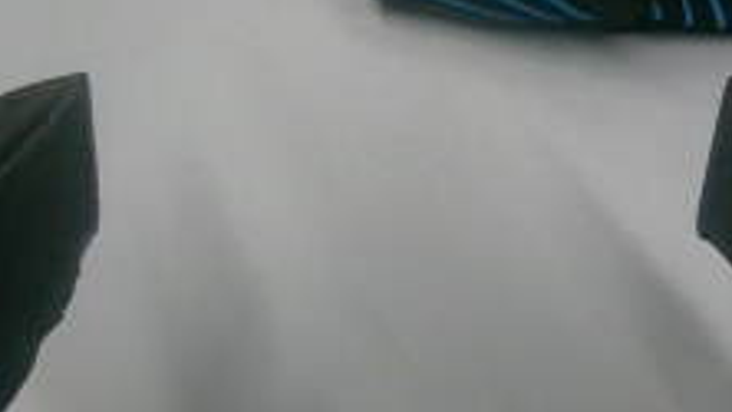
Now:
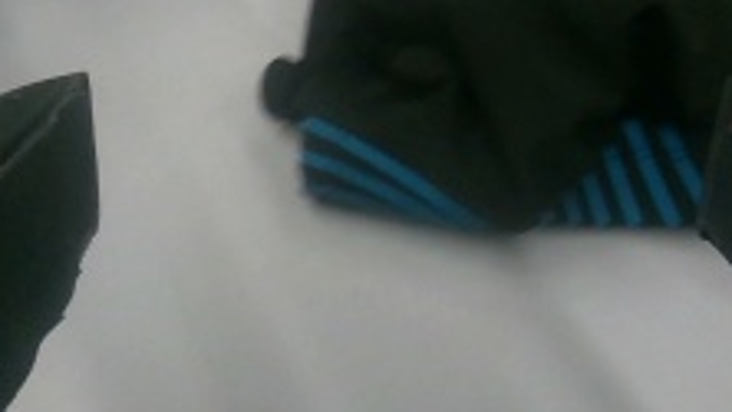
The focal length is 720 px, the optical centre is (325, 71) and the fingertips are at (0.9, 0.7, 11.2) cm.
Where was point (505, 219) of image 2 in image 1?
[611, 12]
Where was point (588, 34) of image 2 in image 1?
out of view
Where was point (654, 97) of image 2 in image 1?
out of view
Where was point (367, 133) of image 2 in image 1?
out of view
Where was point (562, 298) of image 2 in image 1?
[676, 107]
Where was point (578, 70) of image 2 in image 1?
out of view
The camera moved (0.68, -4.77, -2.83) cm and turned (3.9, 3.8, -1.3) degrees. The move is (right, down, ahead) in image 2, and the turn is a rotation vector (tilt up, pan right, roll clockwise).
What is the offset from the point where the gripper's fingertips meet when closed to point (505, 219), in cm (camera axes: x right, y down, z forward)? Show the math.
In image 1: (611, 12)
Lens distortion: small
With the camera's turn undone = (611, 12) rotated by (-3.9, -3.8, 1.3) degrees = (557, 68)
Shift in y = 68 − 219 = -151 px
Pixels from centre = 68 − 71 = -3 px
Depth = (focal length × move down − pixels from centre × move ahead) ÷ shift = (720 × (-4.77) − (-3) × (-2.83)) ÷ (-151) = (-3434.4 − 8.49) ÷ (-151) = -3442.89 ÷ (-151) = 22.8 cm
Right of the camera = (x − centre x) × depth ÷ focal length = (505 − 325) × 22.8 ÷ 720 = 5.7 cm
Down from the camera = (y − centre y) × depth ÷ focal length = (219 − 71) × 22.8 ÷ 720 = 4.7 cm
Offset = (right, down, depth) − fingertips = (5.7, 4.7, 22.8) − (0.9, 0.7, 11.2) = (4.8, 4.0, 11.6) cm
Between the fingers? no
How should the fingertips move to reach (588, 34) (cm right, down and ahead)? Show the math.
In image 1: out of view, so can't triangulate
Depth by eye ≈ 20.9 cm
Right of the camera = (x − centre x) × depth ÷ focal length = (588 − 325) × 20.9 ÷ 720 = 7.6 cm
Down from the camera = (y − centre y) × depth ÷ focal length = (34 − 71) × 20.9 ÷ 720 = -1.1 cm
Offset = (right, down, depth) − fingertips = (7.6, -1.1, 20.9) − (0.9, 0.7, 11.2) = (6.7, -1.8, 9.7) cm
Between the fingers? no
